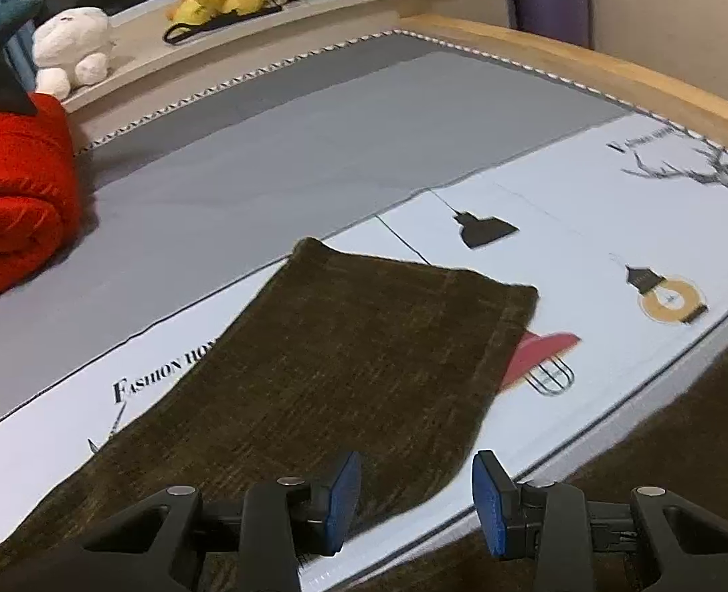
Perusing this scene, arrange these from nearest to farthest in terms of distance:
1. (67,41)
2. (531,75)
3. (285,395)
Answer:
1. (285,395)
2. (531,75)
3. (67,41)

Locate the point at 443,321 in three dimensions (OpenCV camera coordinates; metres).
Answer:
(0.063, 0.020, 0.395)

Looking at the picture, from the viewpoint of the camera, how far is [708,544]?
6.2 centimetres

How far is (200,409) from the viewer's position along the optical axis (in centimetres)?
37.4

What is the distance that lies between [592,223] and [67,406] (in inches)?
22.09

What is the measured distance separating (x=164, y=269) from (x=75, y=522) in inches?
13.27

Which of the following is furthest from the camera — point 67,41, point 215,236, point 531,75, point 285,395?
point 67,41

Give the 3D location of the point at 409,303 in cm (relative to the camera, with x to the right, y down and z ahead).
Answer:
(3.8, 0.6, 41.9)

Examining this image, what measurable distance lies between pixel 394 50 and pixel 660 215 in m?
0.824

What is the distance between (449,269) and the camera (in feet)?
1.461

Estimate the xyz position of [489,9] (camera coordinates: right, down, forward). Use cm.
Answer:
(32.5, -81.6, 121.1)

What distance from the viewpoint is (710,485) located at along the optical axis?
0.754 feet

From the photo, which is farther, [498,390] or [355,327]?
[355,327]

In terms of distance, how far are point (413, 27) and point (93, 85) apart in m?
0.833

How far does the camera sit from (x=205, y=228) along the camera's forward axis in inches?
24.58

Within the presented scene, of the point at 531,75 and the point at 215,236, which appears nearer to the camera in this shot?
the point at 215,236

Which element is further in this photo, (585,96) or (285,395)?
(585,96)

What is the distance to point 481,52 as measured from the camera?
3.175ft

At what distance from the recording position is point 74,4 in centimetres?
151.5

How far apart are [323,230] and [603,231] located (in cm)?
29.8

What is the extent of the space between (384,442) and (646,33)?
3.940 feet

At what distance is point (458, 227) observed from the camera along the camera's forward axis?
0.501 m

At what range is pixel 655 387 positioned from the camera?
30.6cm
